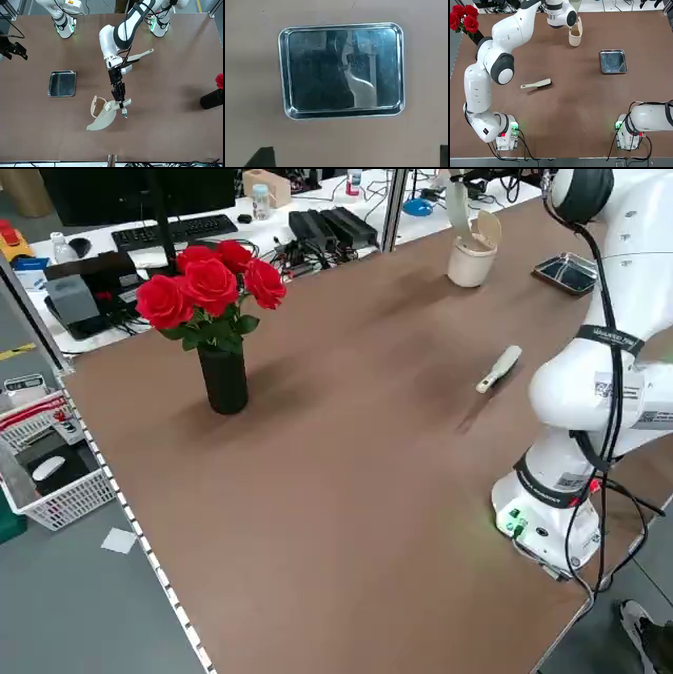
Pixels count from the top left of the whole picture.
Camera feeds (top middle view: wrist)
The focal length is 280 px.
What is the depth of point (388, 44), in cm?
60.9
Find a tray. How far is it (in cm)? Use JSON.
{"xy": [342, 71], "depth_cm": 61.4}
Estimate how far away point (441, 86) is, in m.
0.630
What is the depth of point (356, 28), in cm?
60.2
